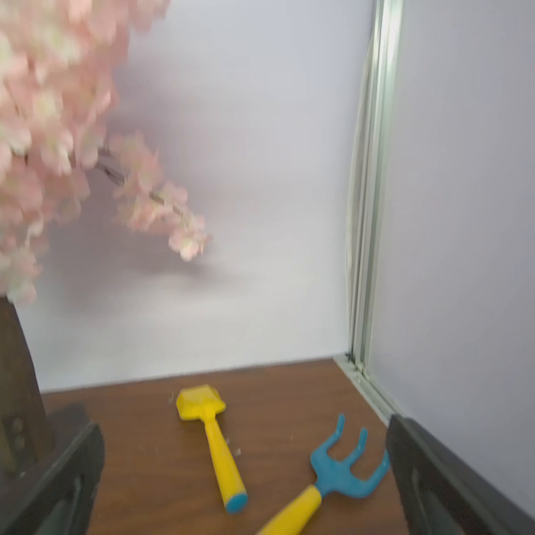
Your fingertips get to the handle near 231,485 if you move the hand zero centimetres left, twenty-five centimetres down and thirteen centimetres forward.
